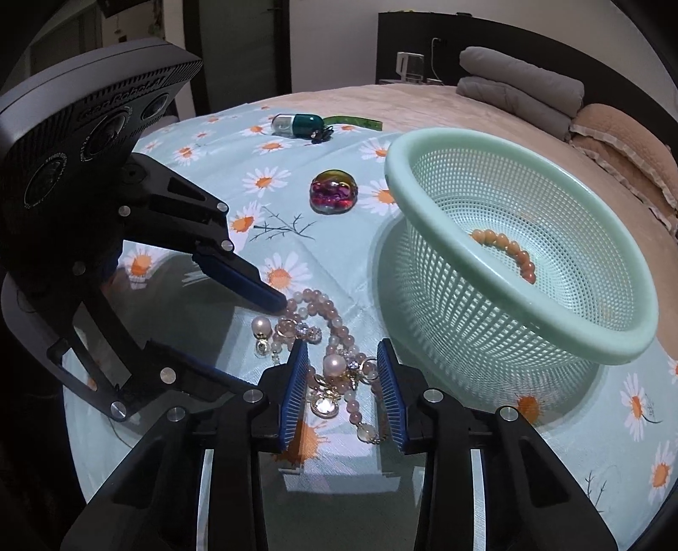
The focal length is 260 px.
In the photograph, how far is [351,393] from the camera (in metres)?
0.123

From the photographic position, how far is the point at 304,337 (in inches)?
5.63

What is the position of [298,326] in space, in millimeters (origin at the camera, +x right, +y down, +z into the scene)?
(-23, 26, 147)

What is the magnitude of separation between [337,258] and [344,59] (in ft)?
6.907

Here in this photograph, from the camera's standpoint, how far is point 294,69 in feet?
4.367

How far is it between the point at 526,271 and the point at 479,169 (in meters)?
0.099

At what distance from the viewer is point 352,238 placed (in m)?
0.193

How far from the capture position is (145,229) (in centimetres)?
9.9

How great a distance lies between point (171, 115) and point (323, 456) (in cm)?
165.2

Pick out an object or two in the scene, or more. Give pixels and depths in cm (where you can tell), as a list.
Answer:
- orange bead bracelet (508,250)
- basket (508,271): 7.0 cm
- green strap (357,122): 36.7 cm

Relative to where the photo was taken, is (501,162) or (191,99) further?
(191,99)

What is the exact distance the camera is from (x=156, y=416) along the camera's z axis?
10.4cm

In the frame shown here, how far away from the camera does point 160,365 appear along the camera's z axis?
8.4 centimetres

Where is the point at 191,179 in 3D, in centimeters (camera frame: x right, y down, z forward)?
(-17.7, -12.5, 26.3)

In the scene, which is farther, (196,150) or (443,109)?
(443,109)

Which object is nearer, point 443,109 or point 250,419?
point 250,419

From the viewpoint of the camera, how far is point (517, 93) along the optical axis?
71.2 centimetres

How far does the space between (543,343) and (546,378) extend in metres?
0.065
